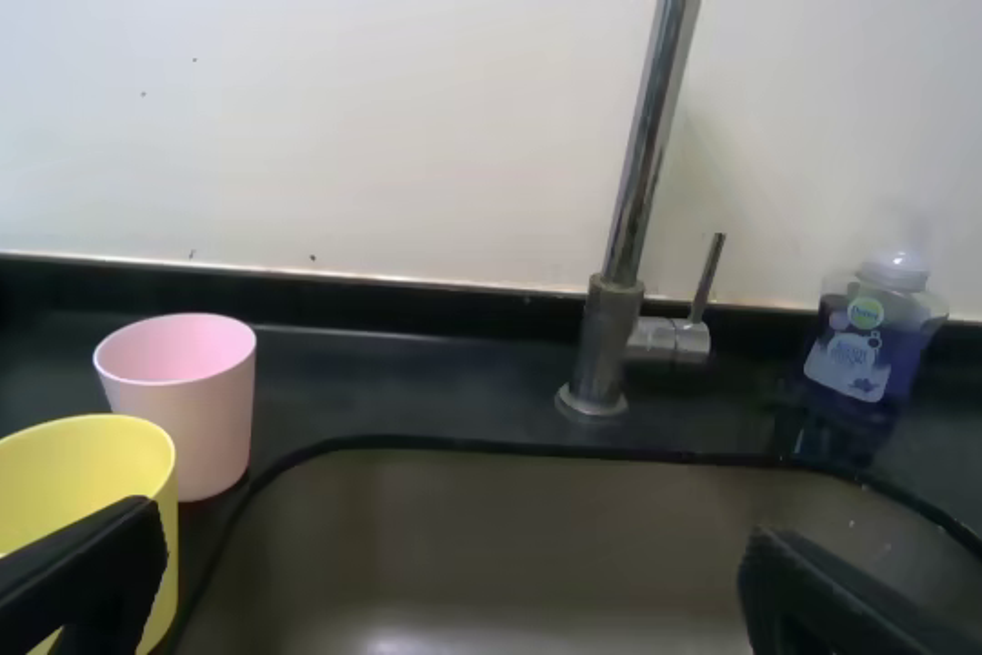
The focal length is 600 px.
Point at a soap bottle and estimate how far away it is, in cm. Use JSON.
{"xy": [881, 312], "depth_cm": 42.3}
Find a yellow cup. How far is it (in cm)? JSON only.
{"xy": [80, 463], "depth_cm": 24.6}
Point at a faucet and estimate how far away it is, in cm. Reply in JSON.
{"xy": [622, 337], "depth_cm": 39.8}
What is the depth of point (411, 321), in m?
0.49
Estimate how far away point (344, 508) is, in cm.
37.7
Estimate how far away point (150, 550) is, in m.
0.09
